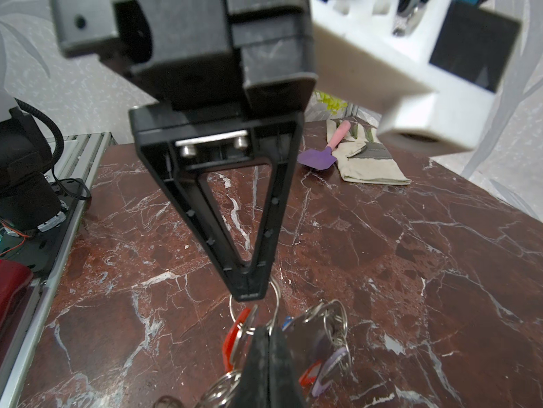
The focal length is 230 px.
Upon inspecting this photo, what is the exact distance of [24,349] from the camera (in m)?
0.21

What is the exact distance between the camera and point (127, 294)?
0.26 metres

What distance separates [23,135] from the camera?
0.26 metres

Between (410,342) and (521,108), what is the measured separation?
462mm

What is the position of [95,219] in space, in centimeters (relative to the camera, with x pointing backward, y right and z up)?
(-34.9, -27.4, -2.2)

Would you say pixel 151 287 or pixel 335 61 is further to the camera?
pixel 151 287

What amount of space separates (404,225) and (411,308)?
0.459 feet

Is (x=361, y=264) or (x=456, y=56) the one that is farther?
(x=361, y=264)

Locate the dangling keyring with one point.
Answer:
(306, 341)

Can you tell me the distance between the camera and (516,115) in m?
0.43

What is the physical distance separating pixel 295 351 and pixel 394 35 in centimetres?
13.2

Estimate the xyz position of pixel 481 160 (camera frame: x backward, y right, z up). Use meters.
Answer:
(-0.494, 0.438, 0.084)

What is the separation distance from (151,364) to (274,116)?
0.24m

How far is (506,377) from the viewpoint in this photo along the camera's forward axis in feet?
0.73

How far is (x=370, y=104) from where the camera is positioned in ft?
0.35

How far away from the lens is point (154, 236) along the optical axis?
32.8cm

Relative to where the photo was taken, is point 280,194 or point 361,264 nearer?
point 280,194

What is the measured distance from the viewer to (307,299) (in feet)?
0.88
